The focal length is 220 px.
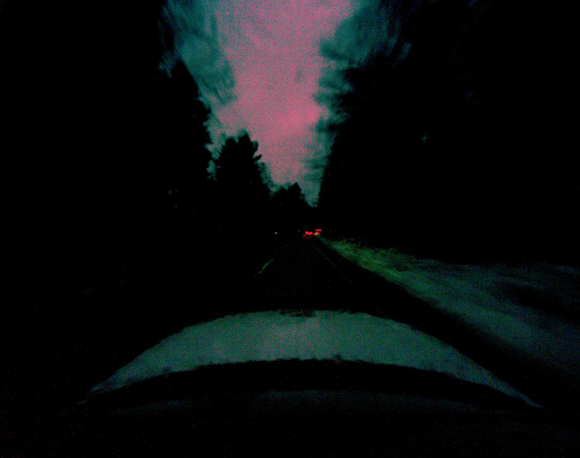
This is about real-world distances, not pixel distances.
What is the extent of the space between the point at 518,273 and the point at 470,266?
2091 mm

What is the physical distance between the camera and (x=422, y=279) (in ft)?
21.9

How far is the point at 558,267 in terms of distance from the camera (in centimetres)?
415

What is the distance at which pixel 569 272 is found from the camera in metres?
3.82

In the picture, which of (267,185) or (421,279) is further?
(267,185)

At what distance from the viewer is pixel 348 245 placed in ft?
63.3

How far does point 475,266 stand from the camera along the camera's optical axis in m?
6.61

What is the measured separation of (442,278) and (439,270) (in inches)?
39.3

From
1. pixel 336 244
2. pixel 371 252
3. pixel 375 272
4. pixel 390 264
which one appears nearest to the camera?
pixel 375 272

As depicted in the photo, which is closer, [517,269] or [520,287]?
[520,287]

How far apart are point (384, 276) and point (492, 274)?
8.48ft

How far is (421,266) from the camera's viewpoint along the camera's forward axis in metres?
8.14

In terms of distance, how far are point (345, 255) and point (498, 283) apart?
24.1 ft

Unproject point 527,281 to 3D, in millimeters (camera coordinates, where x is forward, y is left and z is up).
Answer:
(4306, -4629, -1048)

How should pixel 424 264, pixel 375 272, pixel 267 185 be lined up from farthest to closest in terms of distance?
pixel 267 185
pixel 424 264
pixel 375 272

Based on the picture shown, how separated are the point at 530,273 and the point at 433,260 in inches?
168

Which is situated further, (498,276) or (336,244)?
(336,244)

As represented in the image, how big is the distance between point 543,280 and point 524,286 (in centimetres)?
30

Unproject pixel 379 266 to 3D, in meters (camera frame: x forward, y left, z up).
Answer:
(8.08, -3.18, -1.43)

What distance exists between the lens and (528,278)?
439 cm

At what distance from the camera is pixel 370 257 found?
11629 millimetres

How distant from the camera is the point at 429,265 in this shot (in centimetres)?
805

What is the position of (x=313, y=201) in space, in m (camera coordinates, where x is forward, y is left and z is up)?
(54.09, -4.94, 6.41)
